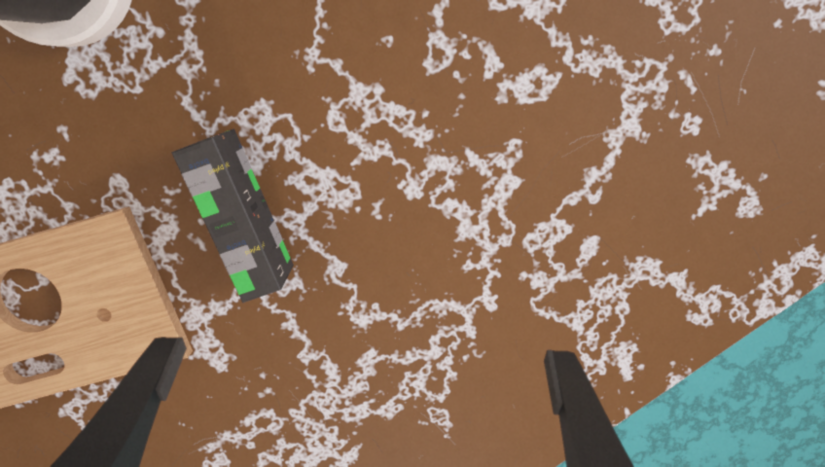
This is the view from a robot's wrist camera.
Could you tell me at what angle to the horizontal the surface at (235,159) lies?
About 90°.
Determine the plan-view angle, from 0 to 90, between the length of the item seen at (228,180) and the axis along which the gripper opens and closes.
About 69°.
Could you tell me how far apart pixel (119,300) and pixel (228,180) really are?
About 136mm.
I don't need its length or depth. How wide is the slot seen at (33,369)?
About 17mm.
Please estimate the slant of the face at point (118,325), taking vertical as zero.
About 90°.
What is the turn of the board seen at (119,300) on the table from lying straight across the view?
About 16°.
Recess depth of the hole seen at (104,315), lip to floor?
About 4mm.
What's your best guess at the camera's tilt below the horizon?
About 73°.
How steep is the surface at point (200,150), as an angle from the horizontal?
About 0°.
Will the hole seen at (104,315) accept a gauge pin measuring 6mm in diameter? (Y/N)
Y.
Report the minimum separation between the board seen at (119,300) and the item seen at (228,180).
About 62mm.
